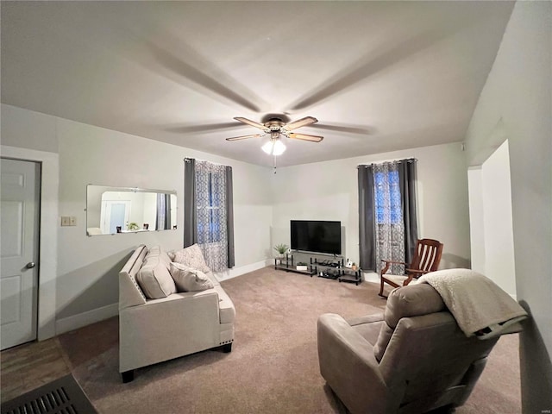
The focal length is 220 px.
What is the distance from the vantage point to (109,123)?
283cm

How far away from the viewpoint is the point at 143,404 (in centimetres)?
163

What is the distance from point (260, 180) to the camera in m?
5.59

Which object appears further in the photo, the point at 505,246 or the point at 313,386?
the point at 505,246

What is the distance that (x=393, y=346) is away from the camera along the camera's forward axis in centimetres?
115

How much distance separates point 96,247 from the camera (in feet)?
9.59

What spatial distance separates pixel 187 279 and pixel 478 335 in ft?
7.13

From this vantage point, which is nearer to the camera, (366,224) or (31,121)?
(31,121)

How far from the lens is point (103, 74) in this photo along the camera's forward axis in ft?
5.97

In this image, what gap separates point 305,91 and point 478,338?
7.00 feet

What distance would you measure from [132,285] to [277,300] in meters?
2.19

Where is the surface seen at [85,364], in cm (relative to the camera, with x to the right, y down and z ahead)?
(-180, 149, 209)

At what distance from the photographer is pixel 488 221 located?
3.37m

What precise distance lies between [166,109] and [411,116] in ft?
9.31

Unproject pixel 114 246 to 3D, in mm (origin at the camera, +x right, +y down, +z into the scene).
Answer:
(-2254, 547, 3078)

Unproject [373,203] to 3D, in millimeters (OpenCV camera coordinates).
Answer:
(1921, -60, 4371)

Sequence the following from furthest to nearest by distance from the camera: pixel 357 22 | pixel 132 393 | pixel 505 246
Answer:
pixel 505 246, pixel 132 393, pixel 357 22

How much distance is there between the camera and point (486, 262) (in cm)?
335

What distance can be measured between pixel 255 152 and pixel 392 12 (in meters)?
3.19

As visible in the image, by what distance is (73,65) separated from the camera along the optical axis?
170 centimetres

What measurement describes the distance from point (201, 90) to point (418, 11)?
1698mm

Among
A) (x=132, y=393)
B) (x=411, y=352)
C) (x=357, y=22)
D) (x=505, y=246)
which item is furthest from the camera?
(x=505, y=246)

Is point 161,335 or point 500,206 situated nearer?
point 161,335
